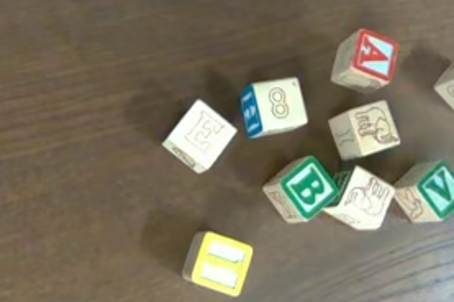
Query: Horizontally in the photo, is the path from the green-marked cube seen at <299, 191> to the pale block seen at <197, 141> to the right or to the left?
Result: Left
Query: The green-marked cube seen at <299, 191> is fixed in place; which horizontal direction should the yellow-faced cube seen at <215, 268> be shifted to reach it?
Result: Right
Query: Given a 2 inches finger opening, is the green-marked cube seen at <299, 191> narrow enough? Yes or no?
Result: Yes
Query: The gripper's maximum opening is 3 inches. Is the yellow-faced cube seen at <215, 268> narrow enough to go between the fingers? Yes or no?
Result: Yes
